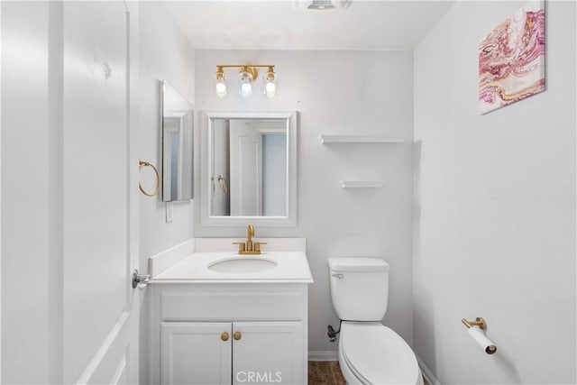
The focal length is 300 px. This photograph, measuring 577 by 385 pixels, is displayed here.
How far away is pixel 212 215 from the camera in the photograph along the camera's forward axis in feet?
6.95

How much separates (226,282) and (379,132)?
1.46 m

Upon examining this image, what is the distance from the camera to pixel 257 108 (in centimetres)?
211

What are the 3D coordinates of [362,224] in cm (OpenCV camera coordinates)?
(53, 23, 212)

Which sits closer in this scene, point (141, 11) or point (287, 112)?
point (141, 11)

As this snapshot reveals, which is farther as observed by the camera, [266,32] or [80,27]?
[266,32]

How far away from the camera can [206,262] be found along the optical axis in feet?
5.91

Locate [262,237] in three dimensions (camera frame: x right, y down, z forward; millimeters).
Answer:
(-184, 323, 2121)

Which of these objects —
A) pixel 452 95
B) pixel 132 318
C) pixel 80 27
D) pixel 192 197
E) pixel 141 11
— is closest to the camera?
pixel 80 27

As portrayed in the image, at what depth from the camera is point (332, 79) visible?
212cm

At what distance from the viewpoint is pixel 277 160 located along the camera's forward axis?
211 centimetres

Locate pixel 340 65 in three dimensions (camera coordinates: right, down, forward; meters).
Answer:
(0.37, -0.91, 2.11)

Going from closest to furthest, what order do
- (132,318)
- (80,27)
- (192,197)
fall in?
1. (80,27)
2. (132,318)
3. (192,197)

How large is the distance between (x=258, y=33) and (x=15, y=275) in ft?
6.12

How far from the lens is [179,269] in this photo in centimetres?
164

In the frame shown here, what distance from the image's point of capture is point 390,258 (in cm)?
212

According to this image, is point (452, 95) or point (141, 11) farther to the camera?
point (452, 95)

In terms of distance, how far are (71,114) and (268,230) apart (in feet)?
5.39

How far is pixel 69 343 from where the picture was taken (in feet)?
1.84

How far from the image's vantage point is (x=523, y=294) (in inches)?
44.8

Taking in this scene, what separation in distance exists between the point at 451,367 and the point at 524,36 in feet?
5.37

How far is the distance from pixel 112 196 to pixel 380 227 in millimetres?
1778

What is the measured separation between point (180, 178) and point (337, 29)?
133cm
